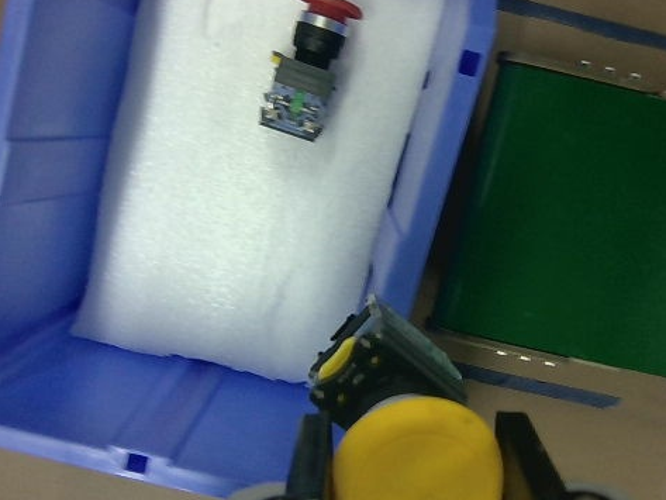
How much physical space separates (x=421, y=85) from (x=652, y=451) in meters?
0.310

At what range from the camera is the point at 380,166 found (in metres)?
0.384

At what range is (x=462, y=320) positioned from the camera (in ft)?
1.193

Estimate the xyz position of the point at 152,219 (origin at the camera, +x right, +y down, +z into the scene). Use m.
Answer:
(-0.106, -0.018, 0.388)

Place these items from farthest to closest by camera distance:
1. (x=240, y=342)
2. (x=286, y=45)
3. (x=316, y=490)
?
(x=240, y=342) → (x=286, y=45) → (x=316, y=490)

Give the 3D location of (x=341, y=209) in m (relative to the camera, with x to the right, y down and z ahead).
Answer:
(0.005, -0.024, 0.389)

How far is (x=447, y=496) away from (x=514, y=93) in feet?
0.839

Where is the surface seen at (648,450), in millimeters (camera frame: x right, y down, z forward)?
(225, 142, 462)

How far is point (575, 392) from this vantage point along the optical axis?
45.2cm

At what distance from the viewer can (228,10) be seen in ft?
1.218

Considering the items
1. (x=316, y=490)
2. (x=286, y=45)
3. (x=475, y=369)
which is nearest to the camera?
(x=316, y=490)

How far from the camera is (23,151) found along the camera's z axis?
1.001ft

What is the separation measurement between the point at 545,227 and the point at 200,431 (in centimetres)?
21.5

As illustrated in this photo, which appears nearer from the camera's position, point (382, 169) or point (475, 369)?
point (382, 169)

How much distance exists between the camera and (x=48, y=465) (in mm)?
448

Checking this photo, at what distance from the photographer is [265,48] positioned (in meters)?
0.374

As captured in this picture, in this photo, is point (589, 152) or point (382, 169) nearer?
point (589, 152)

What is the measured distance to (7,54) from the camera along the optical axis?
0.932 feet

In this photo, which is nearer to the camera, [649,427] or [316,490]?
[316,490]

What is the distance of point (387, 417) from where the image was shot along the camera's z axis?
14.0 centimetres

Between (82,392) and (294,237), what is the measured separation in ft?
0.466

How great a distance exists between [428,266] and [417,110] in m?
0.091

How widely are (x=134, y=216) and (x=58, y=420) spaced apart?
0.399 feet
